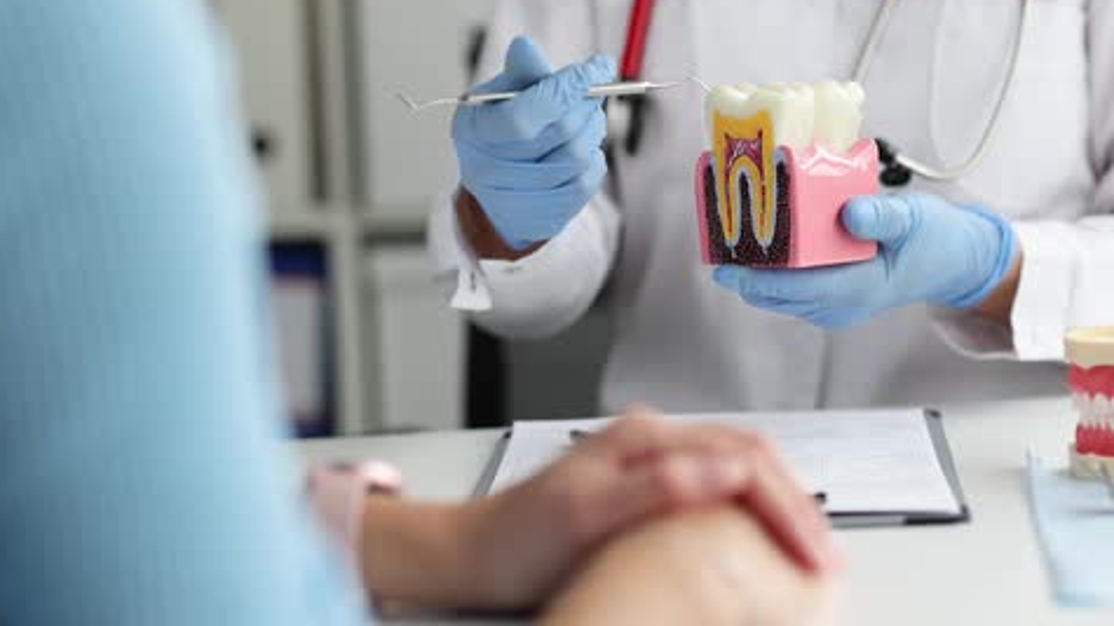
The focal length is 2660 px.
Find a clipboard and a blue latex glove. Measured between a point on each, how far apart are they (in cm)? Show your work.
Clipboard: at (833, 516), depth ≈ 129.8 cm
Blue latex glove: at (899, 266), depth ≈ 153.3 cm
Gap in the image plane ≈ 13.9 cm
Depth gap = 153.3 - 129.8 = 23.5 cm
Straight-line distance = √(gap in the image plane² + depth gap²) = √(13.9² + 23.5²) = 27.3 cm
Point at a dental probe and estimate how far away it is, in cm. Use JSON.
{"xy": [589, 92], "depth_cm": 157.0}
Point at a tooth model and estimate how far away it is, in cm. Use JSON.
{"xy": [784, 174], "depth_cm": 146.6}
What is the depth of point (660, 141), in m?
1.758
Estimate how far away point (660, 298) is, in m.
1.768
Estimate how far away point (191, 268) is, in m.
0.892
